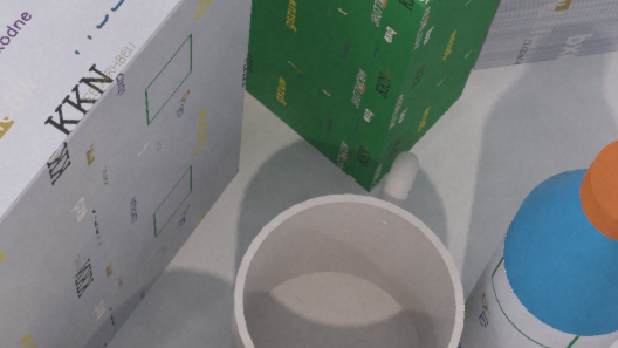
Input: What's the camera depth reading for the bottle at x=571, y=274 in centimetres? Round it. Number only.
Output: 45
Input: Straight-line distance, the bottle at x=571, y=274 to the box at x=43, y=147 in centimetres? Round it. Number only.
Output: 18
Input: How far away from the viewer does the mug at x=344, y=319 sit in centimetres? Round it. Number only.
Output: 58
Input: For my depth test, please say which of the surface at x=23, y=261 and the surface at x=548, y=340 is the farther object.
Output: surface at x=548, y=340
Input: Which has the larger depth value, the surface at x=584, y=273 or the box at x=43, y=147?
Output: surface at x=584, y=273
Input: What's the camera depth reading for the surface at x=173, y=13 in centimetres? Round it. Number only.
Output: 40
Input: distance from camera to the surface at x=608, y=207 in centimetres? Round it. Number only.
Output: 42
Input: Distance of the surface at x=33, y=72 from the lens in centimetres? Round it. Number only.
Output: 39
